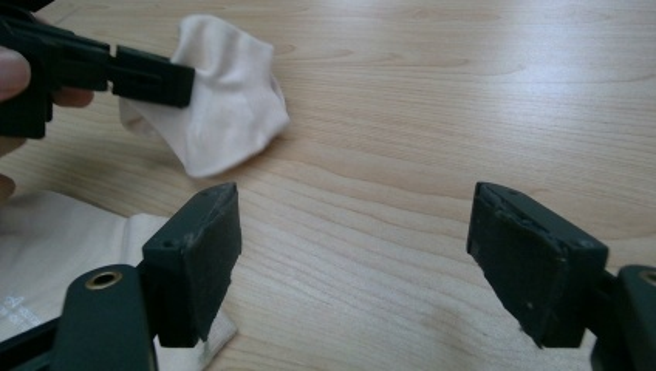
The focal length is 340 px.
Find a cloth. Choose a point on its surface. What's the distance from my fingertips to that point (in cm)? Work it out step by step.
Where the fingertips would meet: at (354, 204), depth ≈ 11.2 cm
Cloth: at (215, 132), depth ≈ 19.4 cm
Ahead = object depth - fingertip depth = 19.4 - 11.2 = 8.2 cm
Right of the fingertips ≈ -7.3 cm
Down from the fingertips ≈ -3.7 cm
Straight-line distance = √(ahead² + right² + down²) = √(8.2² + (-7.3)² + (-3.7)²) = 11.6 cm
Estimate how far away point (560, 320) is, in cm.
6.9
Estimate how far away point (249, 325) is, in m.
0.14
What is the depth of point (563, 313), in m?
0.07
